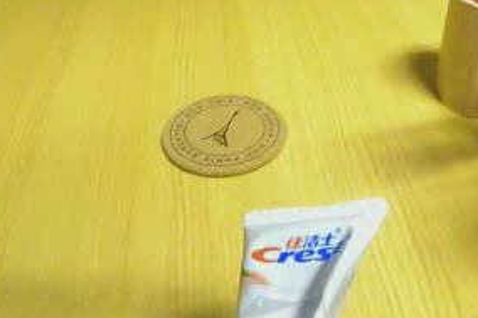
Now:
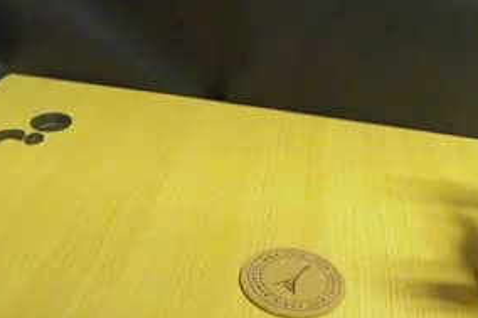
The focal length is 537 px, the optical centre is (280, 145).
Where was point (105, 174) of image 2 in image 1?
[2, 76]
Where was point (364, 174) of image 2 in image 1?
[285, 10]
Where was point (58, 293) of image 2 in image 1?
out of view
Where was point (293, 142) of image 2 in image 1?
out of view
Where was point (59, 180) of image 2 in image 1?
out of view
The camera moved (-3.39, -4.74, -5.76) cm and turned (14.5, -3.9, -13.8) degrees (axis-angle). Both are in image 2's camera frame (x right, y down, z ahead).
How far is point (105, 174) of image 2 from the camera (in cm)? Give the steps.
In image 1: (2, 76)
Lens distortion: too large to triangulate
Depth by eye ≈ 54.2 cm
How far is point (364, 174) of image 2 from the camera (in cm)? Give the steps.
In image 1: (285, 10)
Lens distortion: too large to triangulate
Depth by eye ≈ 61.8 cm
